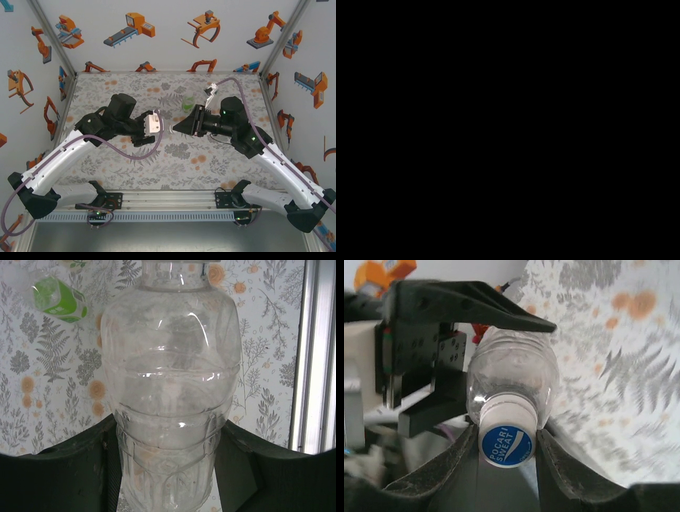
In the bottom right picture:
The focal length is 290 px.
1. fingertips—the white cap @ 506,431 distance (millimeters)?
15 millimeters
